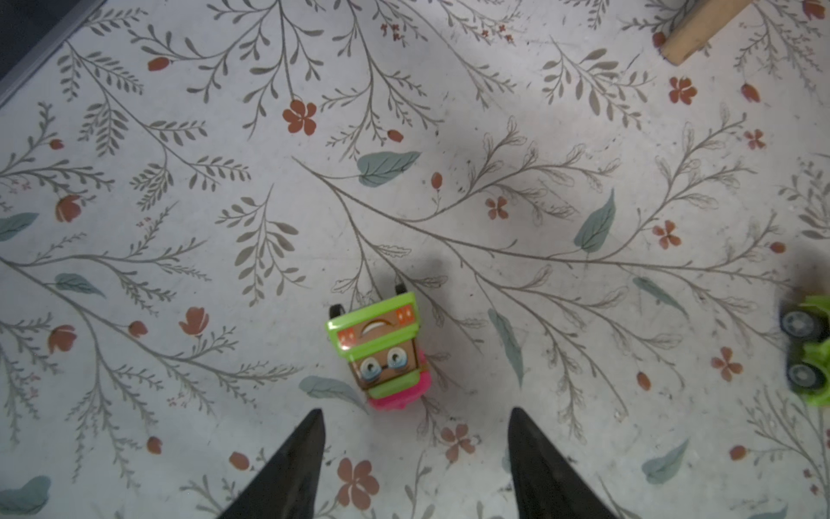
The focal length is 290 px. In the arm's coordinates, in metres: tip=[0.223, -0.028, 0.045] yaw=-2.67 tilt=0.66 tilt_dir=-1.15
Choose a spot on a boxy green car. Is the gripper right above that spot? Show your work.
Boxy green car: pixel (379, 354)
Going straight down, the gripper lands at: (409, 398)
Gap right in the picture ≈ -0.011 m
Gap up in the picture ≈ 0.022 m
Picture right, in the arm's axes = (cos(yaw), sin(yaw)) = (cos(-2.67), sin(-2.67)) = (-0.891, -0.454)
Picture up, in the arm's axes = (-sin(yaw), cos(yaw)) = (0.454, -0.891)
Move = gap right × picture right + gap up × picture up = -0.011 × (-0.891, -0.454) + 0.022 × (0.454, -0.891) = (0.020, -0.015) m
New position = tip + move = (0.223, -0.028) + (0.020, -0.015) = (0.243, -0.043) m
Length of the move = √(0.020² + (-0.015)²) = 0.025 m
Lined up (within 0.02 m)? 0.025 ≥ 0.02, so no
